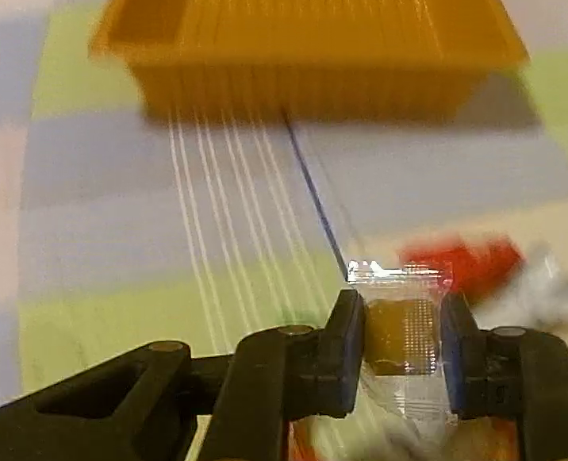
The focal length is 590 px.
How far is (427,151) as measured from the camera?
1.223 feet

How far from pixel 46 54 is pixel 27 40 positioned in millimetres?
32

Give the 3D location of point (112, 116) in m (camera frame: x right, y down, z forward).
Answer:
(-0.120, -0.075, 0.392)

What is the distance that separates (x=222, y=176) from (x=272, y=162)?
3.3 cm

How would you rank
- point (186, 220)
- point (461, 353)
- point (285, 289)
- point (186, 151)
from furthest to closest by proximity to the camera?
point (186, 151)
point (186, 220)
point (285, 289)
point (461, 353)

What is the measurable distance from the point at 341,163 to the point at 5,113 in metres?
0.244

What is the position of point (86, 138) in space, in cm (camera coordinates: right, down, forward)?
(-13.3, -5.7, 37.8)

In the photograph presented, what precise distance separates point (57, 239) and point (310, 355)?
0.849 ft

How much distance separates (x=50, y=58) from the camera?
0.434 m

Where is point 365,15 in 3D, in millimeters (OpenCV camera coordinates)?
(65, -181, 475)

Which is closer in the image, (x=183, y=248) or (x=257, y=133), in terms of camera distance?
(x=183, y=248)

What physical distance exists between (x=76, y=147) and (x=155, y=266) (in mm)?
113

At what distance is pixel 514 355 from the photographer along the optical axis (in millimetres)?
97

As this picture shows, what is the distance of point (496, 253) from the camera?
29.3 cm

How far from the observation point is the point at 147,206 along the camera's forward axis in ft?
1.128

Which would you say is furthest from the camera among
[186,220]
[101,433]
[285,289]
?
[186,220]

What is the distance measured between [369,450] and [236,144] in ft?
0.698

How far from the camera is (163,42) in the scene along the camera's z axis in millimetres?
431

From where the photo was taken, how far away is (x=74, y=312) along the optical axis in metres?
0.298

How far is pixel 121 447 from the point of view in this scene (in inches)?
2.74

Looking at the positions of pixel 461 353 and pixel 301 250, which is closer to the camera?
pixel 461 353

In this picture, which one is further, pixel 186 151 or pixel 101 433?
pixel 186 151

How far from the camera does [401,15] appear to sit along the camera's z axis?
1.562 ft
